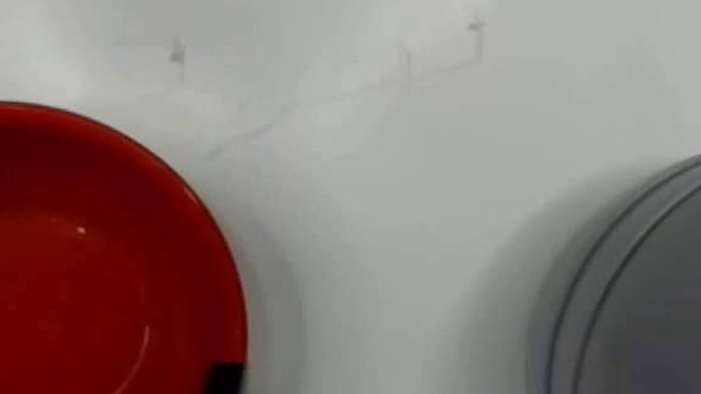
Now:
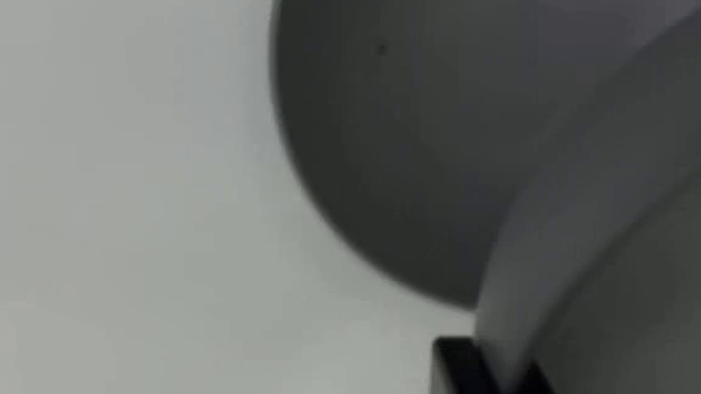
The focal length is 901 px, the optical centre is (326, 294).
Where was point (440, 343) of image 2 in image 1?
on the gripper
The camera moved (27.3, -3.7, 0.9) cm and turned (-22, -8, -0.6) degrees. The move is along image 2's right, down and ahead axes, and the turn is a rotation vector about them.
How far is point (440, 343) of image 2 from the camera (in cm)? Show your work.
Same point in image 1: it moves with the camera, so can't triangulate
Estimated depth ≈ 16.1 cm
